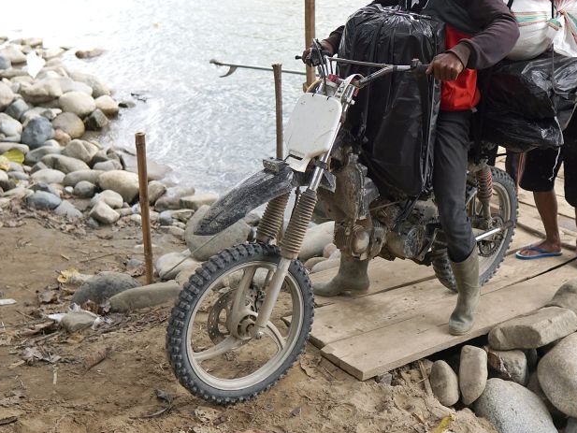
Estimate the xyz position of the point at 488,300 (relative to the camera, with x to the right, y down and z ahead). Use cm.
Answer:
(104, 44, 420)

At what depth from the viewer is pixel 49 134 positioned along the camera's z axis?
31.8 feet

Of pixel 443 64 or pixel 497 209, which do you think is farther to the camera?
pixel 497 209

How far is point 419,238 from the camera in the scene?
374 cm

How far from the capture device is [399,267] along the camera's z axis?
14.9ft

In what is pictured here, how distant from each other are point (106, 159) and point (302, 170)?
256 inches

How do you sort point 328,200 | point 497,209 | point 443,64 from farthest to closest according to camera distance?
point 497,209 > point 328,200 > point 443,64

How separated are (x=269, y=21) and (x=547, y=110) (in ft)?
42.4

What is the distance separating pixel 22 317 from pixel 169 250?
80.0 inches

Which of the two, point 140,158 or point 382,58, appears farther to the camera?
point 140,158

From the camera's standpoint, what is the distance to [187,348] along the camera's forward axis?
3.09m

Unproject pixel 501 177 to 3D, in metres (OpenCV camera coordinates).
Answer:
(1.14, -0.21, 4.27)

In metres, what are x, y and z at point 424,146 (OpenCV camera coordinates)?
(0.56, -0.29, 3.32)

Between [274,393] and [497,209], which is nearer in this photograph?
[274,393]

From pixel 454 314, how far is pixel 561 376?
1.87 ft

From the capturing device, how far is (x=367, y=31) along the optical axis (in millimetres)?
3238

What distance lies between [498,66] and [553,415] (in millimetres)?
1693

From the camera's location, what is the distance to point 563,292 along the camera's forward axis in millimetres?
4184

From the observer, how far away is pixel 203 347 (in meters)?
3.75

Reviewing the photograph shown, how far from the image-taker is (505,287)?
4372 mm

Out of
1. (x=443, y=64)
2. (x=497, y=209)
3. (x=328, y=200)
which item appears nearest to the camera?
(x=443, y=64)

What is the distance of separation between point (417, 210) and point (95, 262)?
3.40 m

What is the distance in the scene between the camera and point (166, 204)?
26.5 ft
